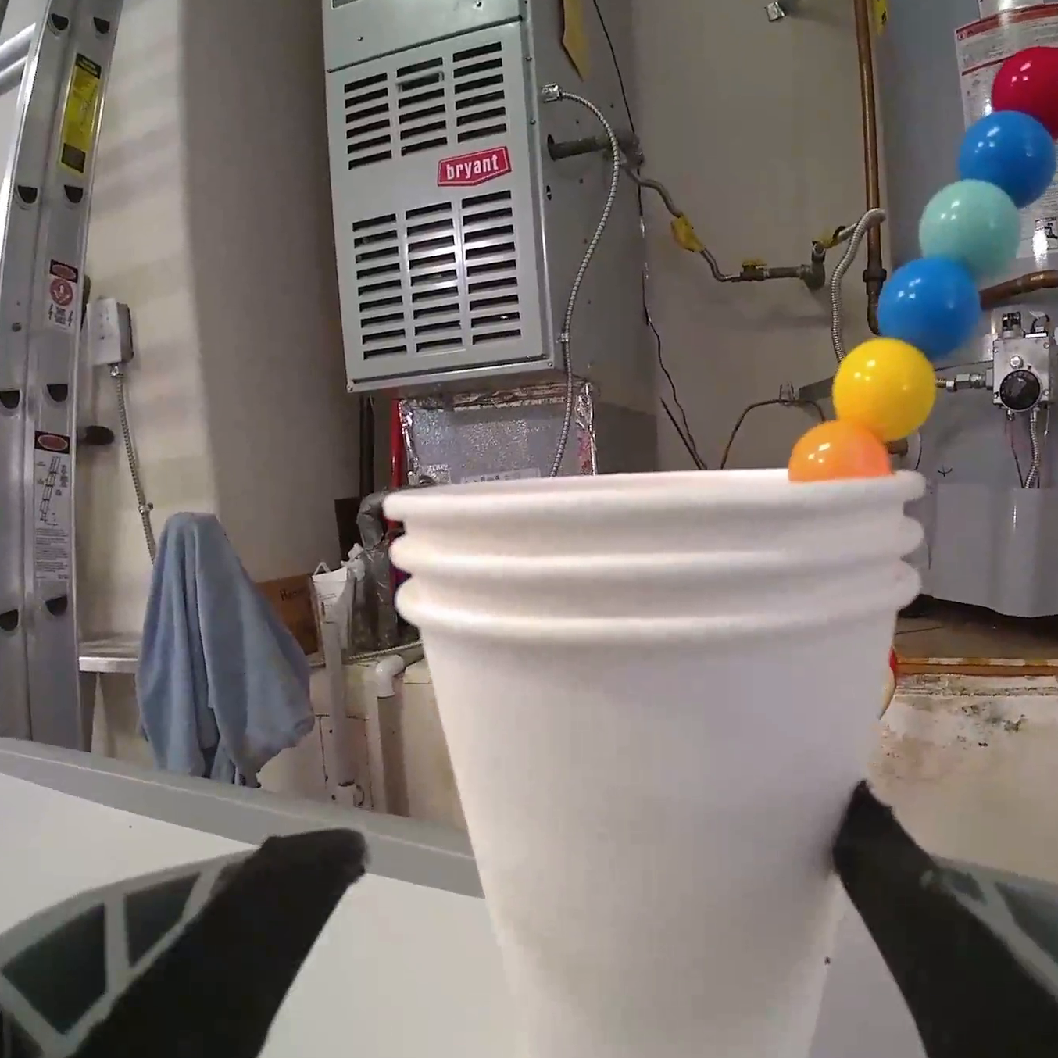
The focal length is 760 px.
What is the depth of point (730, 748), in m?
0.10
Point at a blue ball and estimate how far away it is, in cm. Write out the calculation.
Position in the image: (930, 299)
Edge pixels: (910, 344), (953, 260)
Apparent span = √((953 − 910)² + (344 − 260)²) = 94 px
Actual span ≈ 1.6 cm
Depth = focal length × actual span / apparent span = 760 × 1.6 / 94 = 12.9 cm
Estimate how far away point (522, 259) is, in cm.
107.2
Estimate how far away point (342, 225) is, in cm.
113.9
